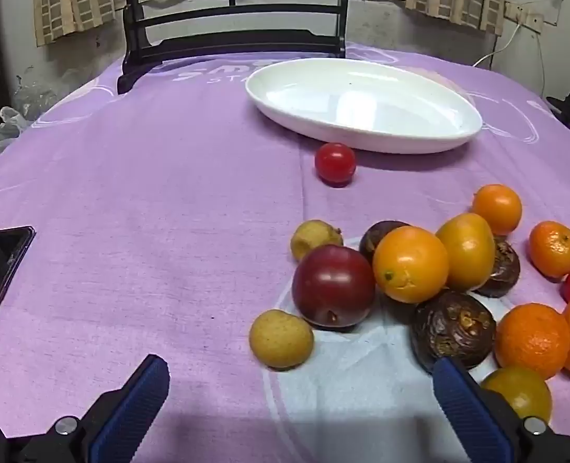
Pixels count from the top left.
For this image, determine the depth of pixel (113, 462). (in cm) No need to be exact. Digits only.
6
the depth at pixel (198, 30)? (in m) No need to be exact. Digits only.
0.96
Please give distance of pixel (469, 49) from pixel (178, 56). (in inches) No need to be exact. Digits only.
41
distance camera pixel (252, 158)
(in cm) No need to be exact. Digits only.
26
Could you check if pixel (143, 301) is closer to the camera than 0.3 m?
yes
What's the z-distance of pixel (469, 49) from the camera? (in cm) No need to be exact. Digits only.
91
